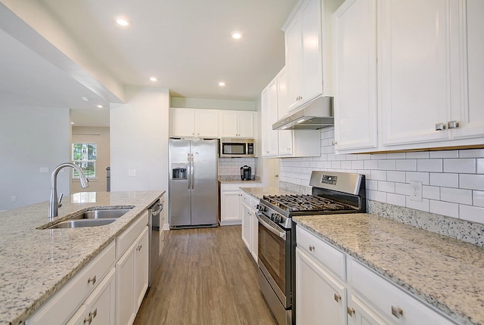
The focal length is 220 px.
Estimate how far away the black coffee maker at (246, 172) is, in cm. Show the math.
Edges: (245, 165), (245, 180)
Actual span ≈ 33.0 cm
Span in pixels = 180 − 165 = 15 px
Distance = focal length × actual span ÷ span in pixels = 220 × 33.0 ÷ 15 = 484.0 cm
